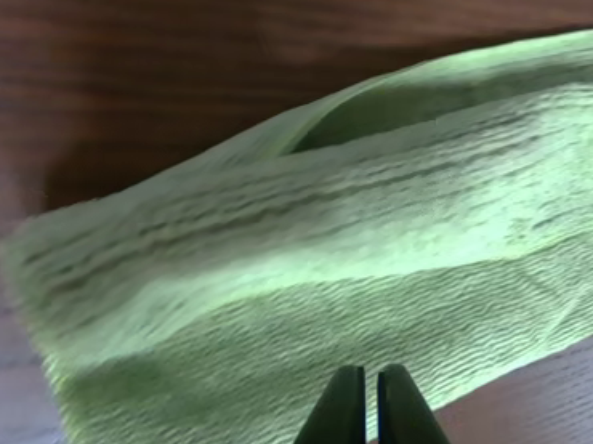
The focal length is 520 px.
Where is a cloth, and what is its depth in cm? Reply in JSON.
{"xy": [435, 225], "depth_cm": 16.2}
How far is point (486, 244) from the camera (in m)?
0.185
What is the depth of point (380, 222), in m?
0.148
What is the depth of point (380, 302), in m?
0.174
